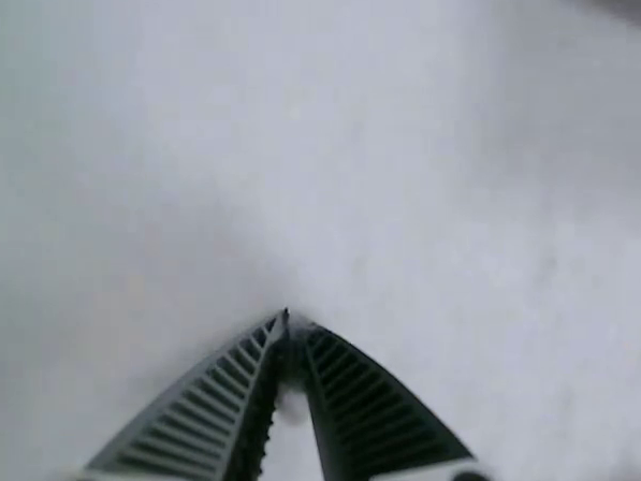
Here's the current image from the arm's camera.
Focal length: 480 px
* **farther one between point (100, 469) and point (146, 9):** point (146, 9)
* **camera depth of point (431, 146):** 124 millimetres
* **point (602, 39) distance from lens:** 120 millimetres
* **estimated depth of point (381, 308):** 129 millimetres
